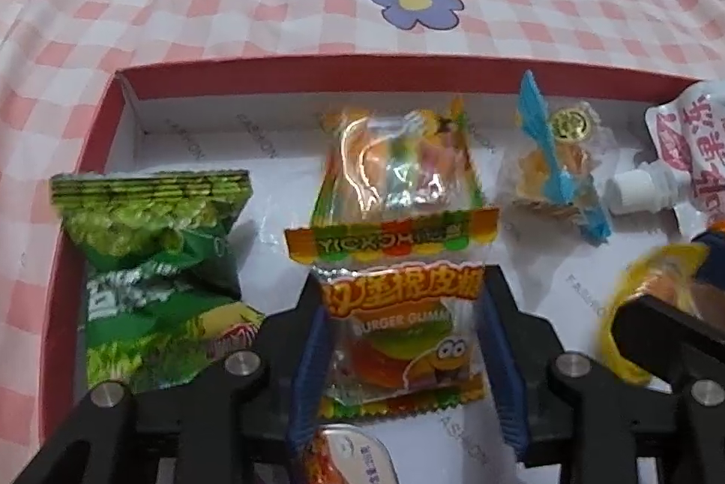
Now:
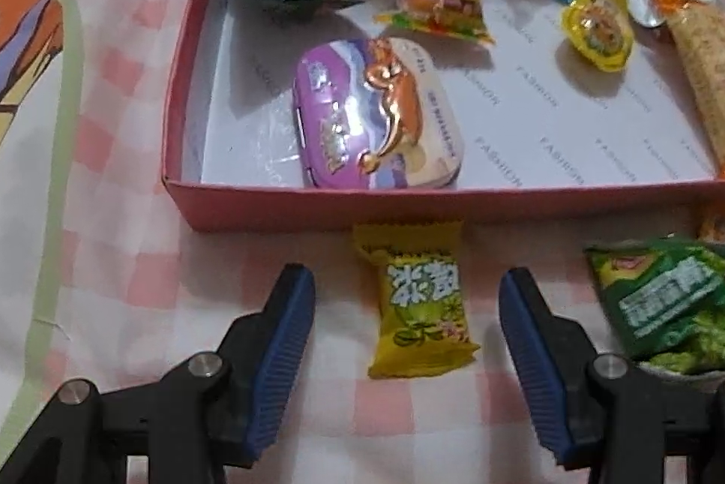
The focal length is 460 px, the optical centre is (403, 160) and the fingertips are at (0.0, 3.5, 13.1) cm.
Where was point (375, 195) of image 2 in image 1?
out of view
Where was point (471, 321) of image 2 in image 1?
out of view
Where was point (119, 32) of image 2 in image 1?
out of view
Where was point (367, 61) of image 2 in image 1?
[296, 479]
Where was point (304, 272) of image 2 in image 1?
out of view
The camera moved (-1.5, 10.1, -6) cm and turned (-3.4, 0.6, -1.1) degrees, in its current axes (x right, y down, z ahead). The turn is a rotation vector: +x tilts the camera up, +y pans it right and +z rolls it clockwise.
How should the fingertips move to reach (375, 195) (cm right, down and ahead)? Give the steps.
In image 1: out of view, so can't triangulate
Depth by eye: about 11.3 cm
Right of the camera = (x - centre x) * depth / focal length = (375 - 403) * 11.3 / 460 = -0.7 cm
Down from the camera = (y - centre y) * depth / focal length = (195 - 160) * 11.3 / 460 = 0.9 cm
Offset = (right, down, depth) - fingertips = (-0.7, 0.9, 11.3) - (0.0, 3.5, 13.1) = (-0.7, -2.6, -1.8) cm
Would the fingertips close on that exact spot? no
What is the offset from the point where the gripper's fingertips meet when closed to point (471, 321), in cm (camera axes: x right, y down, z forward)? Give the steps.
In image 1: out of view, so can't triangulate
Depth by eye: about 12.9 cm
Right of the camera: about 2.0 cm
Down from the camera: about 4.8 cm
Offset = (right, down, depth) - fingertips = (2.0, 4.8, 12.9) - (0.0, 3.5, 13.1) = (2.0, 1.3, -0.2) cm
Would the fingertips close on that exact spot? maybe
